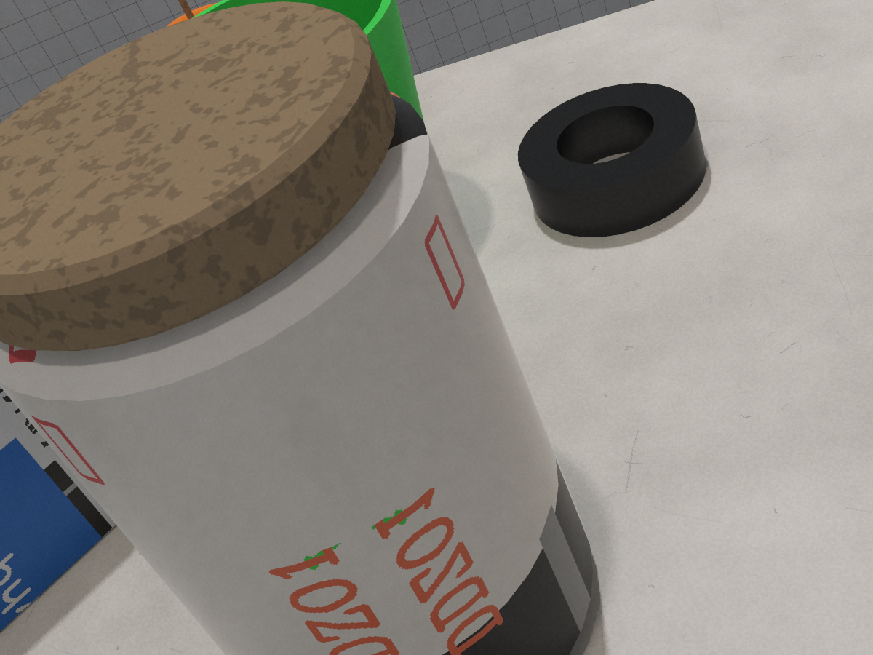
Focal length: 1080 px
**Question:** Determine whether the jar seen at (281,347) is positioned at a distance of less than 31 centimeters from the camera. (Y/N)
**Answer:** Y

**Question:** Which of these two is further from the camera: the spot at (425,255), the spot at (575,519)?
**Answer:** the spot at (575,519)

**Question:** Range to the spot at (722,485)? Round it.
**Answer:** about 26 centimeters

**Question:** If you stretched a string from the jar seen at (281,347) straight to the spot at (68,277), how long would it be? Round it.
**Answer:** about 3 centimeters

**Question:** how much deeper in the frame is the spot at (548,496) than the spot at (68,277)
Round it.
**Answer:** about 7 centimeters

**Question:** Compute the norm of the vector from the spot at (575,519) to the spot at (425,255). Round it.
**Answer:** about 9 centimeters

**Question:** the depth at the spot at (520,640)? Round it.
**Answer:** about 22 centimeters

